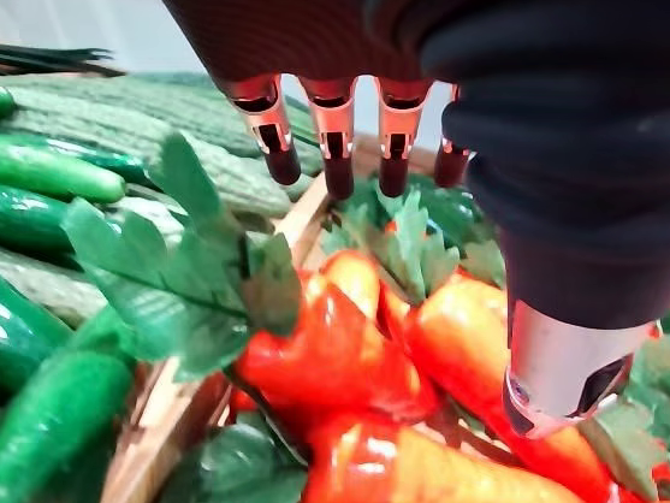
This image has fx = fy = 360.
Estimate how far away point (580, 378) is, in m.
0.076
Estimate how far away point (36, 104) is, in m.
0.229
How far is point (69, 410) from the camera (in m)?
0.098
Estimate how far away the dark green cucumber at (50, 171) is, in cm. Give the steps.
Physical span ≈ 2.3 cm
Edges: (46, 194), (54, 153)
Apparent span = √((54 − 46)² + (194 − 153)²) = 42 px
Depth = focal length × physical span / apparent span = 360 × 2.3 / 42 = 19.7 cm
